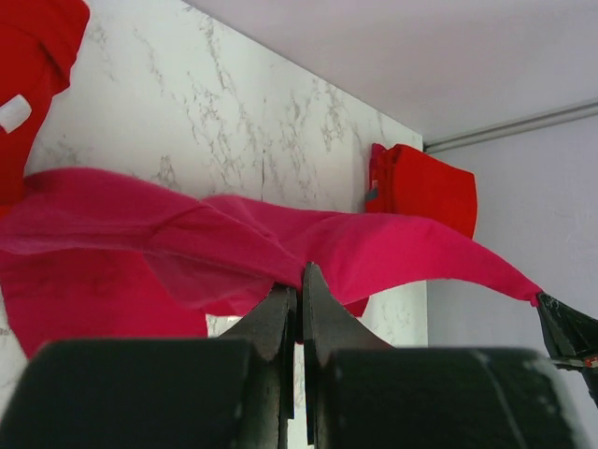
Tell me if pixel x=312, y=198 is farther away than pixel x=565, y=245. No
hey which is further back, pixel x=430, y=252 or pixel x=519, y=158 It would be pixel x=519, y=158.
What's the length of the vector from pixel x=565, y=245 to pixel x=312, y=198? Somewhere around 55.9 centimeters.
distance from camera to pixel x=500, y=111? Roughly 79.8 centimeters.
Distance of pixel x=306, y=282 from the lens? Roughly 11.9 centimeters.
